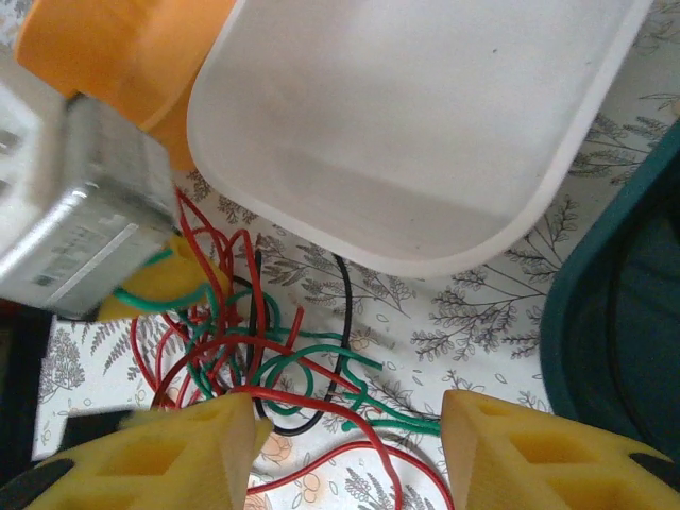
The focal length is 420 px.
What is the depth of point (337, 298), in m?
0.220
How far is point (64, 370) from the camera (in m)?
0.278
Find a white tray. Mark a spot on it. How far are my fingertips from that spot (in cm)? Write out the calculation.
Where the fingertips would meet: at (348, 412), depth ≈ 9.3 cm
White tray: at (405, 133), depth ≈ 22.2 cm
Forward = object depth - fingertip depth = 22.2 - 9.3 = 12.9 cm
Right of the fingertips ≈ 3.2 cm
Down from the fingertips ≈ -10.1 cm
Straight-line distance = sqrt(forward^2 + right^2 + down^2) = sqrt(12.9^2 + 3.2^2 + (-10.1)^2) = 16.7 cm
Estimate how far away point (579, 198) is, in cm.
18.8
